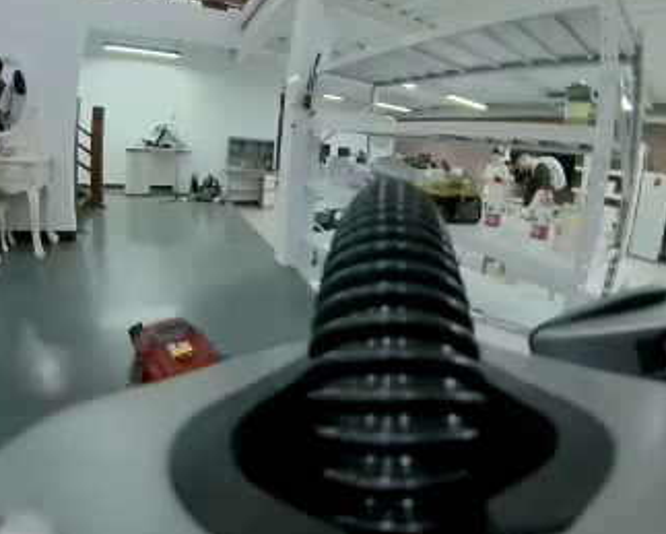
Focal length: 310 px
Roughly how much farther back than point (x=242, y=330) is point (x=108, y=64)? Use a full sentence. The extra depth of point (x=108, y=64) over point (x=242, y=330) is 2.14 m.
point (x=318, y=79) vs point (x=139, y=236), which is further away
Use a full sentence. Checking point (x=318, y=79) against point (x=139, y=236), the farther from the camera turns out to be point (x=139, y=236).
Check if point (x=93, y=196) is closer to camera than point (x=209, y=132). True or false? True.
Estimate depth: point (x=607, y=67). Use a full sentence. The z-distance from the camera to point (x=607, y=67) is 0.53 m.
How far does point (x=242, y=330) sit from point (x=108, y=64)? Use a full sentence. Point (x=242, y=330) lies at a distance from point (x=108, y=64) of about 5.17 m.
